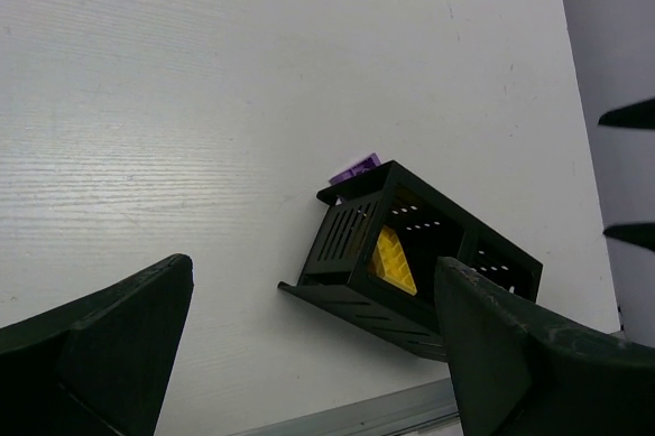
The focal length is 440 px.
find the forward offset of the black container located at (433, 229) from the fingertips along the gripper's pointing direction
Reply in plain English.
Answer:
In the gripper's forward direction, the gap from the tips to the black container located at (433, 229) measures 0.154 m.
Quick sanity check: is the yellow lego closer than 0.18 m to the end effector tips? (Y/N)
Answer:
N.
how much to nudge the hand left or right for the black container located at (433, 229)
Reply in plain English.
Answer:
Measured sideways from the fingers, the position of the black container located at (433, 229) is 0.097 m to the right.
